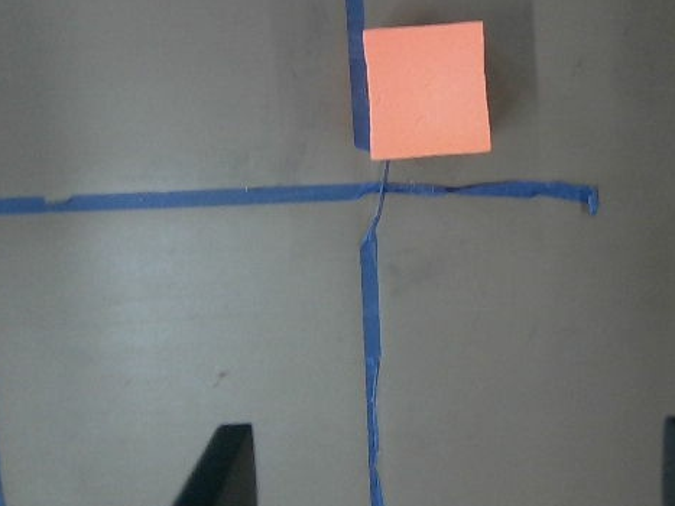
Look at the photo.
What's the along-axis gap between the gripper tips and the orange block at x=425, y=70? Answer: 173 millimeters
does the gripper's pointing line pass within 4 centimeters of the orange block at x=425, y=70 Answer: no
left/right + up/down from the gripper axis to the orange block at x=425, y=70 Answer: left by 4 millimeters; up by 100 millimeters
